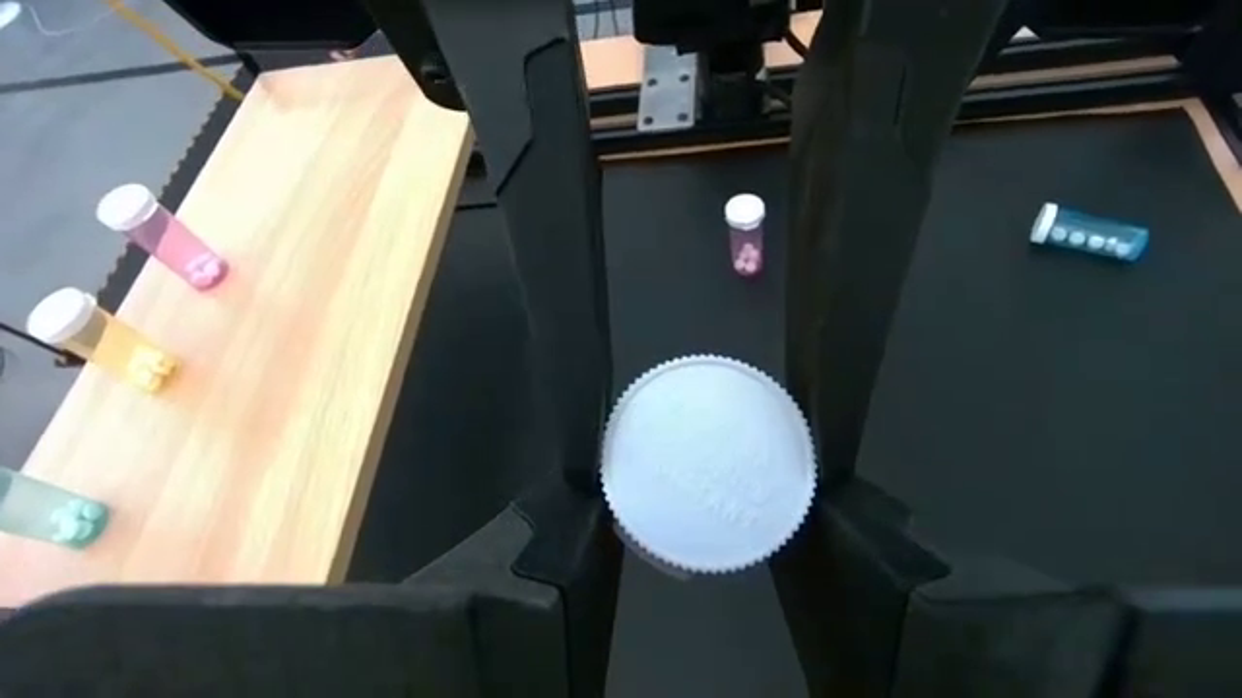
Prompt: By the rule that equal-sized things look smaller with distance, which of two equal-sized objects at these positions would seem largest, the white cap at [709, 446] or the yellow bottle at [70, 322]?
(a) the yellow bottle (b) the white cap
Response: b

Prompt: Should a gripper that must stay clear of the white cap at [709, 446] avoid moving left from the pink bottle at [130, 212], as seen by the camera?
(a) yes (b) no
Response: b

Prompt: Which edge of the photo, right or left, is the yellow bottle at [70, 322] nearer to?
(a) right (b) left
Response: b

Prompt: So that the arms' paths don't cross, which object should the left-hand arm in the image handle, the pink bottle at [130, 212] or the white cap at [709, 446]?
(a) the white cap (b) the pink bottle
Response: b

